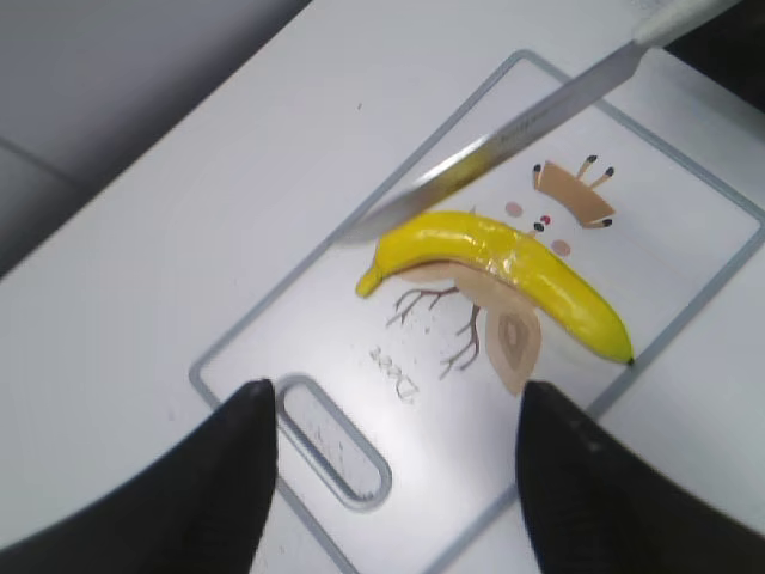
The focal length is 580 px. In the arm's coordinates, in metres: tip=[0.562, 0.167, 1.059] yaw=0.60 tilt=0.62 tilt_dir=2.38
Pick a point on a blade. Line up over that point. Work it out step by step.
Blade: pixel (495, 148)
Spot straight below the gripper: (449, 419)
Gap right in the image ≈ 0.036 m
Gap up in the image ≈ 0.195 m
Image right, in the arm's axes = (cos(yaw), sin(yaw)) = (cos(0.60), sin(0.60)) = (0.825, 0.565)
Image up, in the arm's axes = (-sin(yaw), cos(yaw)) = (-0.565, 0.825)
Move = gap right × image right + gap up × image up = 0.036 × (0.825, 0.565) + 0.195 × (-0.565, 0.825) = (-0.080, 0.181) m
Goal = tip + move = (0.562, 0.167) + (-0.080, 0.181) = (0.482, 0.348) m
Distance to move = √((-0.080)² + 0.181²) = 0.198 m
Lined up already (within 0.02 m)? 0.198 ≥ 0.02, so no
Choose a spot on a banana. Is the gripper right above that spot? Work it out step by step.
Banana: pixel (471, 239)
Spot straight below the gripper: (449, 419)
Gap right in the image ≈ 0.018 m
Gap up in the image ≈ 0.116 m
Image right, in the arm's axes = (cos(yaw), sin(yaw)) = (cos(0.60), sin(0.60)) = (0.825, 0.565)
Image up, in the arm's axes = (-sin(yaw), cos(yaw)) = (-0.565, 0.825)
Move = gap right × image right + gap up × image up = 0.018 × (0.825, 0.565) + 0.116 × (-0.565, 0.825) = (-0.051, 0.106) m
Goal = tip + move = (0.562, 0.167) + (-0.051, 0.106) = (0.511, 0.273) m
Distance to move = √((-0.051)² + 0.106²) = 0.118 m
Lined up (within 0.02 m)? 0.118 ≥ 0.02, so no
